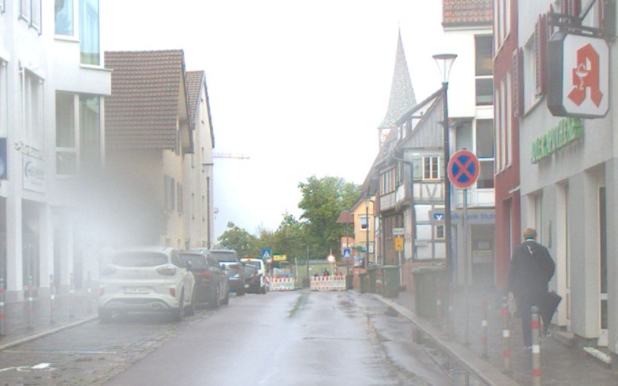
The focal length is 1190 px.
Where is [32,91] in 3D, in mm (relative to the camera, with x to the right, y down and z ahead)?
(-8493, -2989, 36525)

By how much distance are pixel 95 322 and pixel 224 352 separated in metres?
7.70

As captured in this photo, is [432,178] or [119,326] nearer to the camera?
[119,326]

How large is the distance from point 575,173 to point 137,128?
4005cm

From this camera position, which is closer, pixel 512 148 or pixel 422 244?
pixel 512 148

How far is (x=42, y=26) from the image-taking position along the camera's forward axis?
37.4 metres

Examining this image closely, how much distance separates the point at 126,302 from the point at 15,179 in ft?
35.4

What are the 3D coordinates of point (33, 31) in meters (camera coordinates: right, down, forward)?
(-8.37, -4.70, 36.15)

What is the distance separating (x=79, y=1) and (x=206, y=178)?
35.1m

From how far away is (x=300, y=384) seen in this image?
13570 mm

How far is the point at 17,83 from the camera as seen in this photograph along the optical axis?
1338 inches

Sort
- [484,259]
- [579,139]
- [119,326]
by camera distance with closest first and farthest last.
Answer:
[579,139] < [119,326] < [484,259]

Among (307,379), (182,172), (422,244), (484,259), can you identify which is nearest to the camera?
(307,379)

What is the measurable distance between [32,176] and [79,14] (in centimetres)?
645

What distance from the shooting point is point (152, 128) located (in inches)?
2203

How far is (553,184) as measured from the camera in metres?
20.0

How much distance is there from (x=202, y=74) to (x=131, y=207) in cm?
2680

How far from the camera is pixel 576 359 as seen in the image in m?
15.8

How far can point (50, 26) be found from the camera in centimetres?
3826

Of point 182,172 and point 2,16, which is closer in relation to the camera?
point 2,16

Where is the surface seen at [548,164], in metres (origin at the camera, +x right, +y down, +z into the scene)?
(4.05, -0.45, 20.51)

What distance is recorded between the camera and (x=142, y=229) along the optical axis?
46.9m

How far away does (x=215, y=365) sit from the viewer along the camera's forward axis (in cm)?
1543
